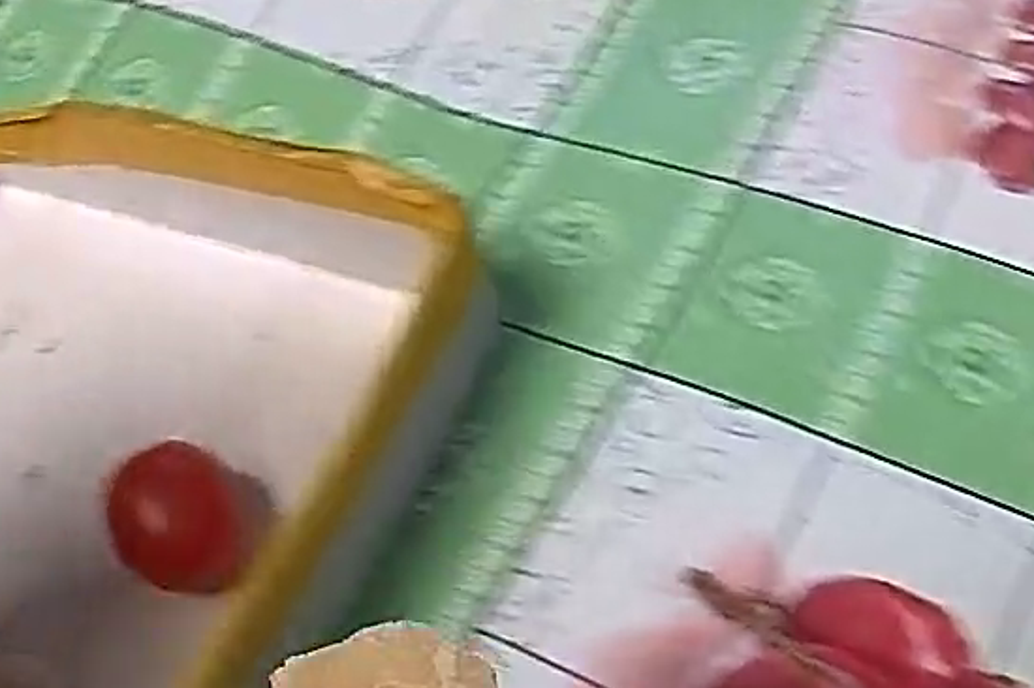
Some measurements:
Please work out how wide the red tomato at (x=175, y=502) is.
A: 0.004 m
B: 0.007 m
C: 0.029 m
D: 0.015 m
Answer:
C
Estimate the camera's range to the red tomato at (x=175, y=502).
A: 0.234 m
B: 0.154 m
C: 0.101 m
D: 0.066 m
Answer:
A
